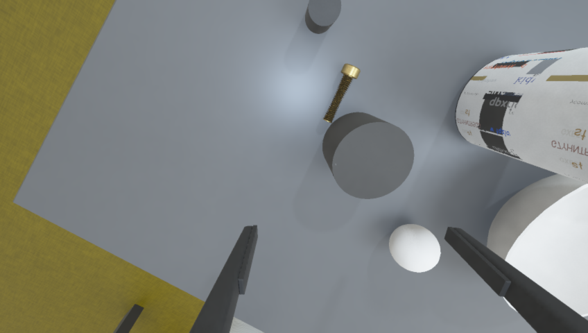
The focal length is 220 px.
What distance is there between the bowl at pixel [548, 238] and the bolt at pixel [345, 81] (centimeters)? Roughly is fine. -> 26
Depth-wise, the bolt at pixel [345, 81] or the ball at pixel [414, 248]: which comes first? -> bolt
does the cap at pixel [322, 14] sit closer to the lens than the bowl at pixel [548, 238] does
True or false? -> true
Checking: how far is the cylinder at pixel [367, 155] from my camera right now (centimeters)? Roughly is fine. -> 14
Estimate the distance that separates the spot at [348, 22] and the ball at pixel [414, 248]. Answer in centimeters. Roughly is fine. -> 18
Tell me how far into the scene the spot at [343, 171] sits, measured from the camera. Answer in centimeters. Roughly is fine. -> 14
